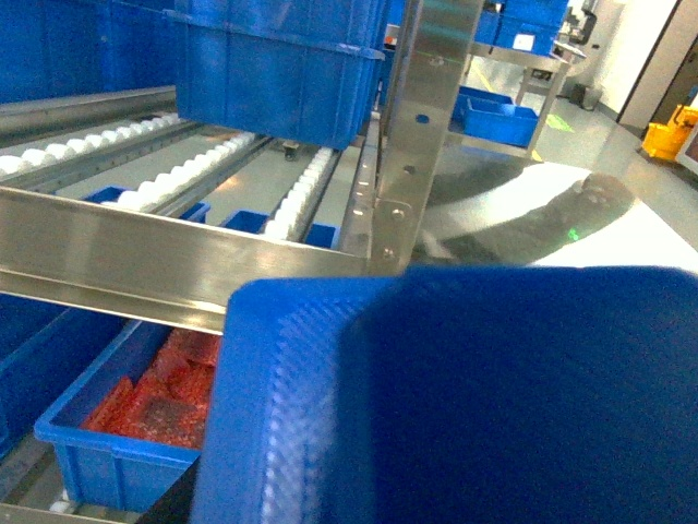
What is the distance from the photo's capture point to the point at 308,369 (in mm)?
65

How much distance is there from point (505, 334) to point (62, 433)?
2.352ft

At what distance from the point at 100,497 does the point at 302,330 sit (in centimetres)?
77.2

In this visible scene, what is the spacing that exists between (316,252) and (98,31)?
2.297 ft

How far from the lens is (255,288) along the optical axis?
0.258 ft

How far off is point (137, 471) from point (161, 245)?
444 millimetres

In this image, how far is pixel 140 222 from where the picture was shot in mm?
334

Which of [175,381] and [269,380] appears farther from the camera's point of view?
[175,381]

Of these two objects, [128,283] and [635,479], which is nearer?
[635,479]

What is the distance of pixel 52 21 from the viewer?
64.2 centimetres

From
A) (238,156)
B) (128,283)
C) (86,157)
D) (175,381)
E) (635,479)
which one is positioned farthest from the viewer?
(175,381)

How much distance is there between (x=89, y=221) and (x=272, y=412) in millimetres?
341

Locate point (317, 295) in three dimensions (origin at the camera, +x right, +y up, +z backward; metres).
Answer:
(-0.007, -0.004, -0.076)

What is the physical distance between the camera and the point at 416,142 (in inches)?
16.20

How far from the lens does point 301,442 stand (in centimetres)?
5.8

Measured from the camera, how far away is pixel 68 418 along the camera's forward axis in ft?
2.109

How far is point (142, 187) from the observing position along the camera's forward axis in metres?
0.451

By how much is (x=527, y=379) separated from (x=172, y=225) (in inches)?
12.96

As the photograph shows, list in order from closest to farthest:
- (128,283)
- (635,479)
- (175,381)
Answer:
(635,479) < (128,283) < (175,381)

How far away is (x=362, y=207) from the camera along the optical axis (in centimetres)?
43.9

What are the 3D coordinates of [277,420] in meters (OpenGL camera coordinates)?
(-0.011, -0.020, -0.061)

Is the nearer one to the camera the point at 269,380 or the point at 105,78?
the point at 269,380

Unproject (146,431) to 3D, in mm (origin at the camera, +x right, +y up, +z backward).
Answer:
(-336, -251, -696)
